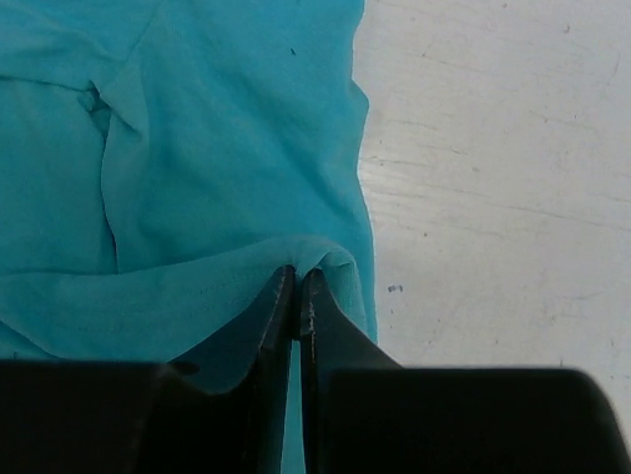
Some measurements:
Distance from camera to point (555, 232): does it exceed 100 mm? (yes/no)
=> yes
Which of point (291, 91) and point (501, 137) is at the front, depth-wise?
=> point (291, 91)
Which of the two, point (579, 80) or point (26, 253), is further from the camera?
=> point (579, 80)
